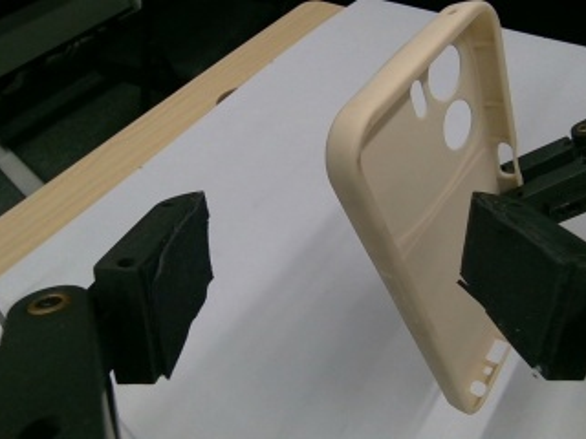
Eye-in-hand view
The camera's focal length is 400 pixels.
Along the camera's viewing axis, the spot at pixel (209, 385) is 26.5 centimeters out.
